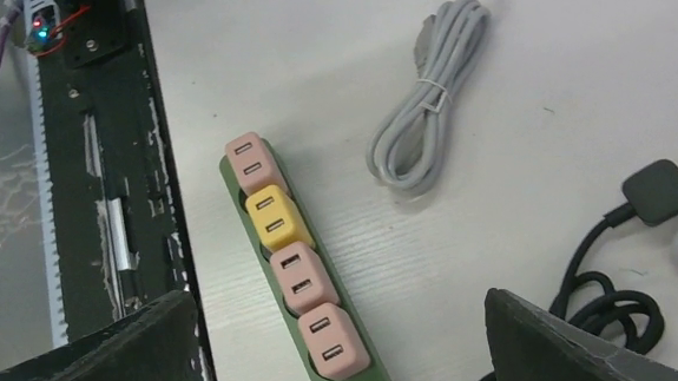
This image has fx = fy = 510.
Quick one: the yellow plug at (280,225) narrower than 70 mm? yes
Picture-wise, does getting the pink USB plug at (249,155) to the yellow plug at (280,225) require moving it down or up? down
